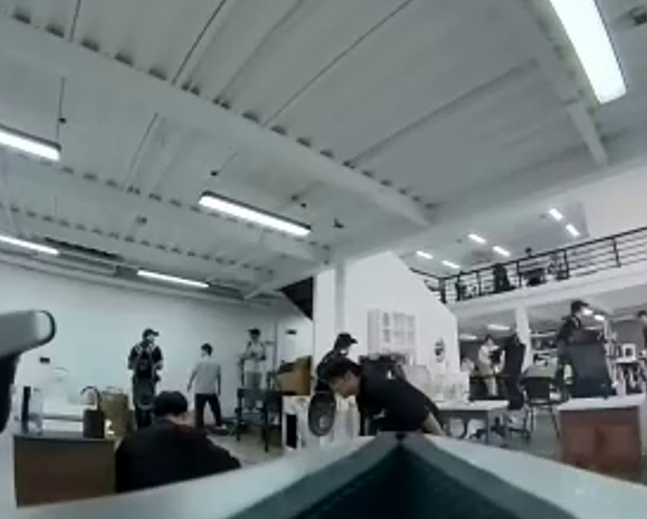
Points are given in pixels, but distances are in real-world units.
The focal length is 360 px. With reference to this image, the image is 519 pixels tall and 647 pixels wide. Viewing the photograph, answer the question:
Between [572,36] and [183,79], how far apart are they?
7.670 feet

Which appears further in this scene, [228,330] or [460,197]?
[228,330]

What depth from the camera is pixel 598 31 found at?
117.2 centimetres

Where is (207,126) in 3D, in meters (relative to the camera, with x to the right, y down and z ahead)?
(-0.846, -0.932, 2.460)

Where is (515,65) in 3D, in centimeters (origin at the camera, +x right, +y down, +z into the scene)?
(116.1, -124.7, 184.1)

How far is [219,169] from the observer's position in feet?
10.97

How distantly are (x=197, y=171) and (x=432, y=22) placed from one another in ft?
8.29

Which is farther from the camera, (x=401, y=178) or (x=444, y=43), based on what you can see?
(x=401, y=178)

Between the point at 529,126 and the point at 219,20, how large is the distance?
2308 mm

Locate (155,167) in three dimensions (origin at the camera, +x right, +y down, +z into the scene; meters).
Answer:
(-1.644, -0.876, 3.340)

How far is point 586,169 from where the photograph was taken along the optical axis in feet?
8.08

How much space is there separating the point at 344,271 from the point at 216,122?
112.46 inches

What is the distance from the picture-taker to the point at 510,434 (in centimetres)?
313.5

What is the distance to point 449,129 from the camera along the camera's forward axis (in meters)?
2.54

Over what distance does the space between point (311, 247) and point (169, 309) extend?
2532 mm

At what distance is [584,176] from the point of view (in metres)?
2.48

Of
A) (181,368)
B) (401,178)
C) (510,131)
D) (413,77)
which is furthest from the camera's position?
(181,368)

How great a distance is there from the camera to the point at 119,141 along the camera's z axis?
9.629 feet

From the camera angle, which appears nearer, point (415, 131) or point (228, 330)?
point (415, 131)

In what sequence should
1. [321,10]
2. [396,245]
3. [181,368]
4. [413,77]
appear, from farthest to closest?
[181,368], [396,245], [413,77], [321,10]

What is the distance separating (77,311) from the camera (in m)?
5.07

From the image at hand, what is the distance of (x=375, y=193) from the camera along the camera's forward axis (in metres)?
3.33

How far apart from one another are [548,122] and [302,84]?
1876 millimetres
